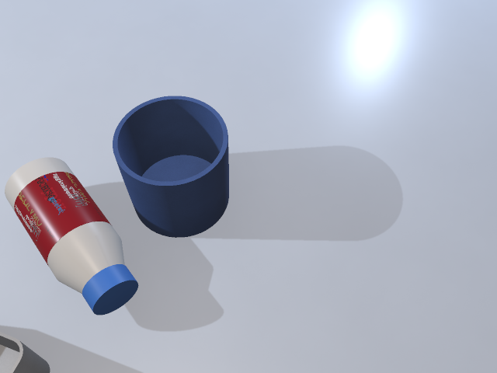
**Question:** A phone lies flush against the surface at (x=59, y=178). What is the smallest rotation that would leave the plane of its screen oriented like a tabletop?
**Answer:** 32°

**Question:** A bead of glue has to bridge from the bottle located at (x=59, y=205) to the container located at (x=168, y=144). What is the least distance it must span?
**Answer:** 2.0 centimeters

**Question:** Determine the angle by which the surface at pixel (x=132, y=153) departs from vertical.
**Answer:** 1°

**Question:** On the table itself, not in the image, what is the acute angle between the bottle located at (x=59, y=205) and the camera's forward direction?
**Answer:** 40°

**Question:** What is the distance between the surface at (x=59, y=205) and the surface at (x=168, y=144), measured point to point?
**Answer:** 9.1 centimeters

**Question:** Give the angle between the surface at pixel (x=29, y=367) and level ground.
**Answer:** 90°

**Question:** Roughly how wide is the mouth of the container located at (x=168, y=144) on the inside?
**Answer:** 6.5 centimeters

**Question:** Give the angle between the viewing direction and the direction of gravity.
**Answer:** 33°

